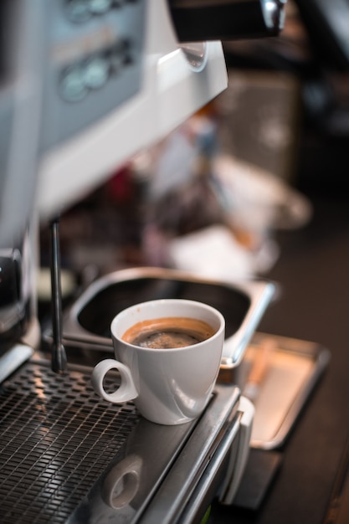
To grasp the white ceramic cup, the gripper must open about 8.0 centimeters.
Comparing the stainless steel tray seen at (166, 286) with the crema on espresso by longest dimension, the larger is the stainless steel tray.
Weighing the stainless steel tray seen at (166, 286) against the cup rim for camera distance, the nearer is the cup rim.
Measured across, the cup handle comes to 2.5 centimeters.
